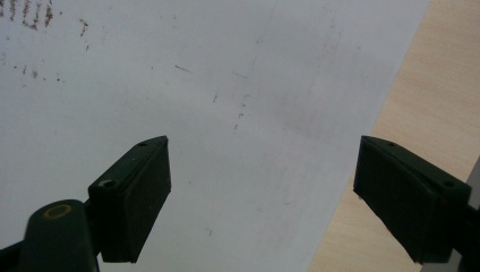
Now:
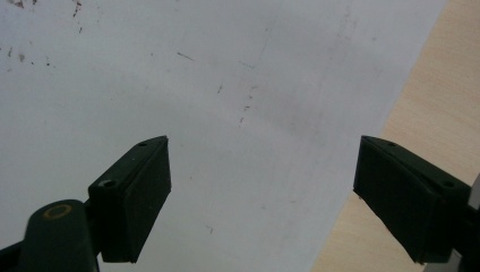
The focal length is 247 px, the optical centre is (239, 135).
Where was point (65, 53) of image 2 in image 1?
[73, 69]
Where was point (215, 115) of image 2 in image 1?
[211, 122]
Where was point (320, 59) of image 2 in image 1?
[309, 68]
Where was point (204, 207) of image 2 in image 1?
[203, 210]
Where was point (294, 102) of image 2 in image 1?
[286, 109]
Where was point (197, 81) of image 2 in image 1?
[194, 91]
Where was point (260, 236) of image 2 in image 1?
[257, 237]
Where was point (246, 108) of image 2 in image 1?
[240, 115]
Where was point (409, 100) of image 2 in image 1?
[397, 104]
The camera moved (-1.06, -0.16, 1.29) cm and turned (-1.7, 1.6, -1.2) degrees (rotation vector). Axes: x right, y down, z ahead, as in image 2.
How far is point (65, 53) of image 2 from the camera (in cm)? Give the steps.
In image 1: (73, 69)
Lens distortion: small
Corrected for the turn = (73, 69) rotated by (1.7, -1.6, 1.2) degrees = (63, 56)
Shift in y = 56 − 53 = 3 px, too small to triangulate
Depth ≈ 20.7 cm
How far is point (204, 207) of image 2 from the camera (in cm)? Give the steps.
In image 1: (203, 210)
Lens distortion: small
Corrected for the turn = (203, 210) rotated by (1.7, -1.6, 1.2) degrees = (195, 202)
Shift in x = 195 − 204 = -9 px, too small to triangulate
Depth ≈ 22.5 cm
